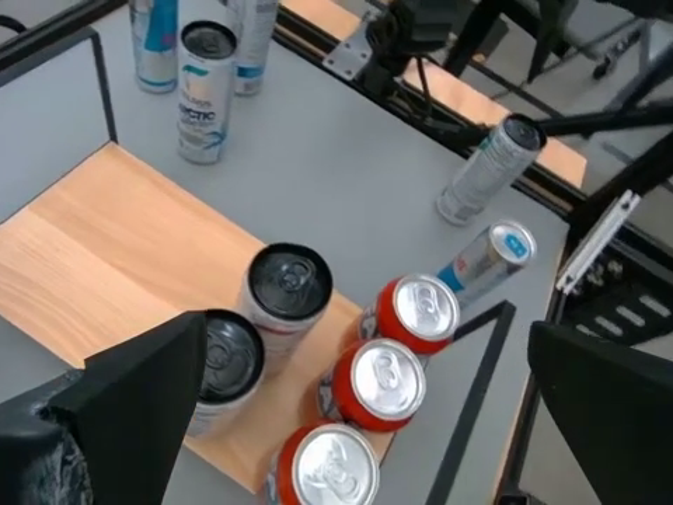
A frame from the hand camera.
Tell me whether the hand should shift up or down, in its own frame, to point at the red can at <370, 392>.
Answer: Move down.
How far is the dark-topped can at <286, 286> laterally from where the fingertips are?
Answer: Best guess: 3.3 cm to the left.
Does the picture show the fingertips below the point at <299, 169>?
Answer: Yes.
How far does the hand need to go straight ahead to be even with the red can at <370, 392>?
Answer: Roughly 14.8 cm ahead of the tips.
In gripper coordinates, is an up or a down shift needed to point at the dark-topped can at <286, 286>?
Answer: Move down.
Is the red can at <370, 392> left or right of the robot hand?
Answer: My answer: right.
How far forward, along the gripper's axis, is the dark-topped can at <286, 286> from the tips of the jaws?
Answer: 15.5 cm from the fingertips.
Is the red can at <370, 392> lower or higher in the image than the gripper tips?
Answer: The red can at <370, 392> is lower in the image.
